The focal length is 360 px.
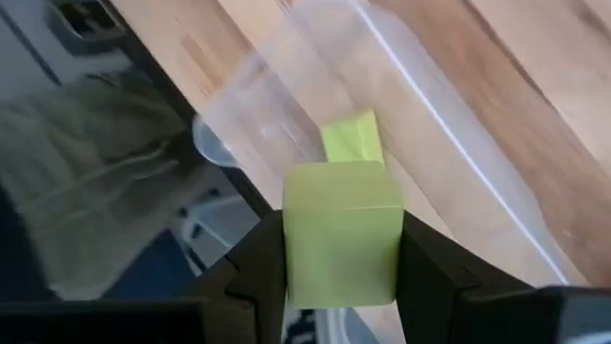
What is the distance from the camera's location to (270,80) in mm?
285

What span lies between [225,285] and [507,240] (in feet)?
0.794

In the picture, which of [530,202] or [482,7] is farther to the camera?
[530,202]

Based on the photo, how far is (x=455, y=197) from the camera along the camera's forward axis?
9.98 inches

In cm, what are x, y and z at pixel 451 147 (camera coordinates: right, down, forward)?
(9.7, -1.6, 24.1)

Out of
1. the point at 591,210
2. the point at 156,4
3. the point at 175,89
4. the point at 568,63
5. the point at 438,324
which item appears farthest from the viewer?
the point at 175,89

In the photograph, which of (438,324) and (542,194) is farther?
(542,194)

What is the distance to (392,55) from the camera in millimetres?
234

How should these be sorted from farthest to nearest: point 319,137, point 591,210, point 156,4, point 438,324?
point 156,4 → point 319,137 → point 591,210 → point 438,324

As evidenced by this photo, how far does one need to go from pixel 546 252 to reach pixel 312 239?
222 mm

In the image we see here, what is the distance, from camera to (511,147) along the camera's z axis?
22.4cm

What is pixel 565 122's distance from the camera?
205mm

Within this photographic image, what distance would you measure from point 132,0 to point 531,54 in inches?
12.66

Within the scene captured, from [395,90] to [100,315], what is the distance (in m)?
0.233

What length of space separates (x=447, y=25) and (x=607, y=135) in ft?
0.352

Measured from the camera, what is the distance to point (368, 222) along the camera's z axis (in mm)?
87

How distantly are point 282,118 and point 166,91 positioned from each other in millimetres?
131

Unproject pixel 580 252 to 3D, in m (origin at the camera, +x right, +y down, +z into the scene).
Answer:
(0.175, 0.052, 0.230)

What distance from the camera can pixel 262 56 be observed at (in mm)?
280

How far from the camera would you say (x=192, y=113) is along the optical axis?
339mm

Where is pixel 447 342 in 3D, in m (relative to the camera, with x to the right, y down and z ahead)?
(0.026, 0.031, 0.067)

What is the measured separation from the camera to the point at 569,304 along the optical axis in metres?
0.040

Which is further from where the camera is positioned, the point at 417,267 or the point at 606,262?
the point at 606,262
